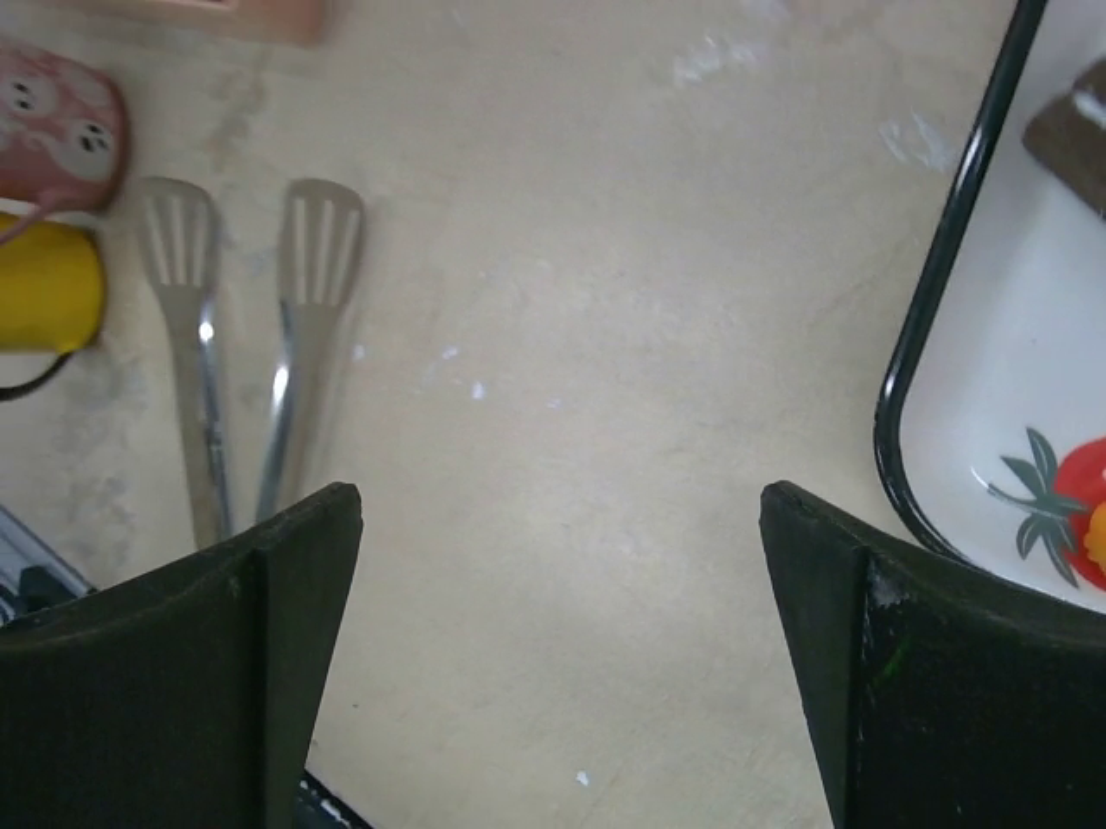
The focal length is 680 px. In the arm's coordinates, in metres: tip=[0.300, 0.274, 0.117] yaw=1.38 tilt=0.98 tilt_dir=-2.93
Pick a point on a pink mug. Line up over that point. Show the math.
Pink mug: at (63, 113)
Where the gripper would land: (710, 461)
Offset right in the image: about -0.349 m
Offset up in the image: about 0.181 m
Image right, in the arm's axes = (cos(yaw), sin(yaw)) = (cos(1.38), sin(1.38)) = (0.190, 0.982)
Image up, in the arm's axes = (-sin(yaw), cos(yaw)) = (-0.982, 0.190)
Move = offset right * image right + offset up * image up = -0.349 * (0.190, 0.982) + 0.181 * (-0.982, 0.190) = (-0.244, -0.308) m
New position = tip + move = (0.300, 0.274) + (-0.244, -0.308) = (0.056, -0.034) m
Length of the move = sqrt((-0.244)^2 + (-0.308)^2) = 0.393 m
Lined up before the move (within 0.02 m)? 0.393 >= 0.02, so no
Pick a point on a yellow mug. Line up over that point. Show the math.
Yellow mug: at (52, 272)
Where the gripper would land: (710, 461)
Offset right in the image: about -0.383 m
Offset up in the image: about 0.099 m
Image right, in the arm's axes = (cos(yaw), sin(yaw)) = (cos(1.38), sin(1.38)) = (0.190, 0.982)
Image up, in the arm's axes = (-sin(yaw), cos(yaw)) = (-0.982, 0.190)
Move = offset right * image right + offset up * image up = -0.383 * (0.190, 0.982) + 0.099 * (-0.982, 0.190) = (-0.170, -0.357) m
New position = tip + move = (0.300, 0.274) + (-0.170, -0.357) = (0.130, -0.083) m
Length of the move = sqrt((-0.170)^2 + (-0.357)^2) = 0.395 m
Lined up before the move (within 0.02 m)? 0.395 >= 0.02, so no
